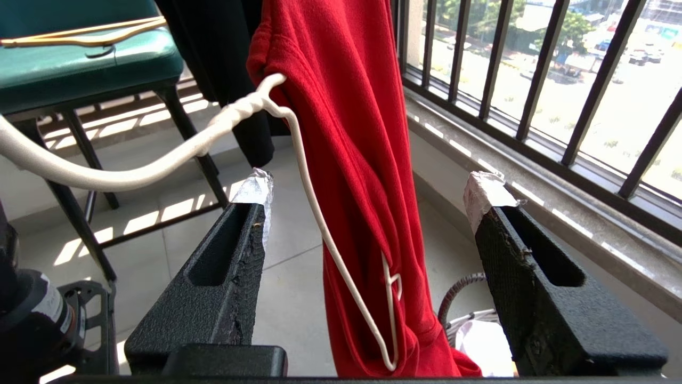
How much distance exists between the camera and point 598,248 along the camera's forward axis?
2.177ft

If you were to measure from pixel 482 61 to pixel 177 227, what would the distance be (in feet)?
3.515

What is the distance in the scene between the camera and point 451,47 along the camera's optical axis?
1007 millimetres

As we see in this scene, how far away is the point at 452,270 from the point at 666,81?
0.595 meters

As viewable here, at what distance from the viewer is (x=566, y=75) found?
733 millimetres

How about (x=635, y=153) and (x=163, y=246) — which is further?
(x=163, y=246)

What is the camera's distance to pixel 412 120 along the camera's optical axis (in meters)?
1.078

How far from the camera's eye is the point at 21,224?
124.4 centimetres

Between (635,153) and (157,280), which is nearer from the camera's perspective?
(635,153)

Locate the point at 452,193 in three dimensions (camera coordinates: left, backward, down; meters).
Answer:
(-0.335, -1.055, -0.005)

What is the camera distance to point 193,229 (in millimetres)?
1142

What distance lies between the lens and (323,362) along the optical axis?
802 millimetres

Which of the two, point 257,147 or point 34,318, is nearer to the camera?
point 34,318

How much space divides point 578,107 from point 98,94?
3.569 ft

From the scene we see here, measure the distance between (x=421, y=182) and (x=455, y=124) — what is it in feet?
0.867

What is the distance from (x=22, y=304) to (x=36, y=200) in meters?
1.243

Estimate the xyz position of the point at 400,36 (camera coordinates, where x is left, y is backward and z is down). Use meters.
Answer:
(-0.196, -1.156, -0.535)

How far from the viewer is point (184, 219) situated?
46.03 inches

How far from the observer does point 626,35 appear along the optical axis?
59.0cm

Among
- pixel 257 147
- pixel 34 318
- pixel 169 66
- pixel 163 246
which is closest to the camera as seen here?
pixel 34 318

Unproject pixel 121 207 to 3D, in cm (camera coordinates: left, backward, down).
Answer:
(79.8, -123.7, 4.4)

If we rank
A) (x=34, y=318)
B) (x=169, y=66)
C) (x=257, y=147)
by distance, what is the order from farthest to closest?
(x=169, y=66) → (x=257, y=147) → (x=34, y=318)

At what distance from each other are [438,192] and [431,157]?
0.129 m
